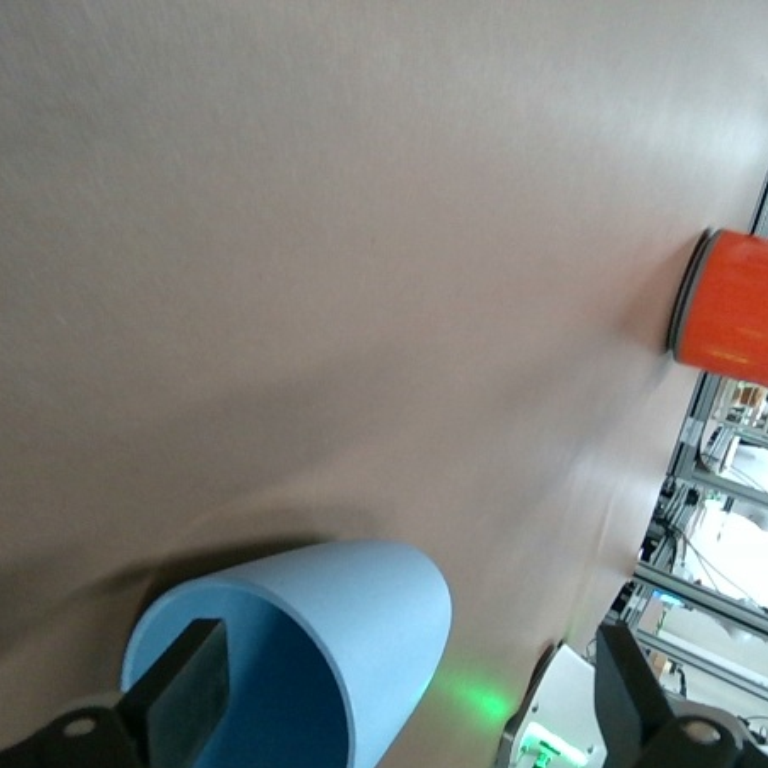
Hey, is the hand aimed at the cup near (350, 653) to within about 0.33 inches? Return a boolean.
False
